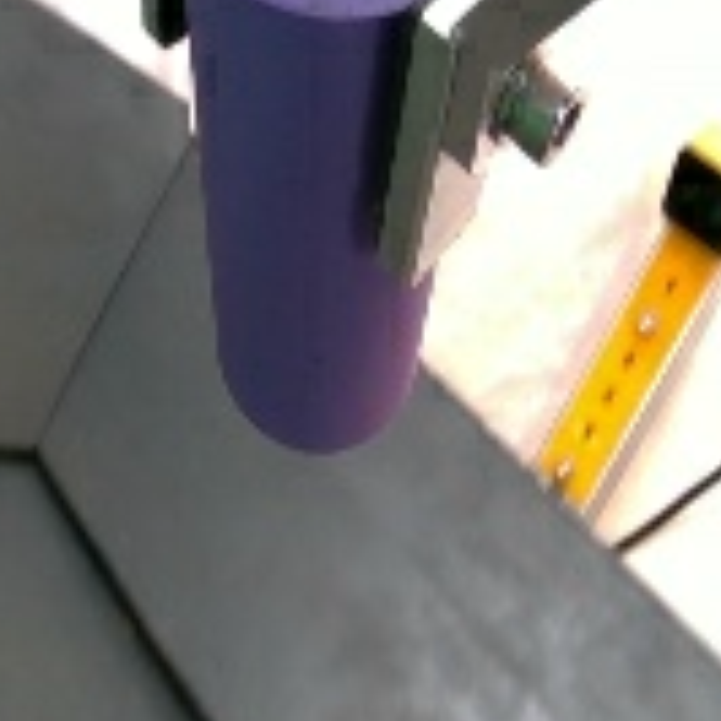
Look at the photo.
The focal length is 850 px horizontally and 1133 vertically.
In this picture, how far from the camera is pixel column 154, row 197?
about 56.4 centimetres
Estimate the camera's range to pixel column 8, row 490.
about 42.9 centimetres
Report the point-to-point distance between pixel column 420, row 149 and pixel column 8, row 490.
about 37.3 centimetres
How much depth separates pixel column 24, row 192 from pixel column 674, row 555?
about 8.1 centimetres
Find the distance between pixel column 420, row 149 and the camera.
about 11.8 centimetres
